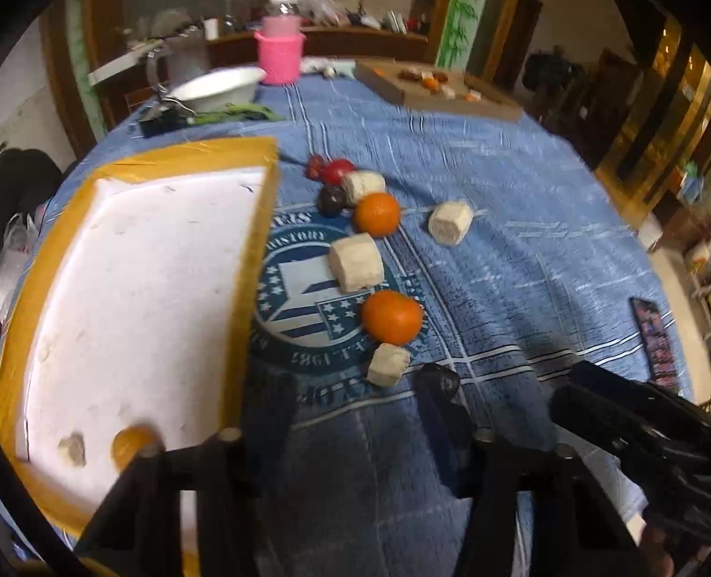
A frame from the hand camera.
camera-to-point x=302, y=173 distance (inches) = 10.1
the orange fruit at pixel x=130, y=442 z-depth (inches) = 3.8
the yellow-rimmed tray at pixel x=253, y=245/point x=281, y=425 farther from lens = yellow-rimmed tray at pixel x=253, y=245
nearest pick (point x=230, y=115, the bigger pale block at pixel x=357, y=268) = bigger pale block at pixel x=357, y=268
closer to viewer point x=283, y=390 vs point x=472, y=269 = point x=283, y=390
camera depth of point x=245, y=115 (inches) = 10.9
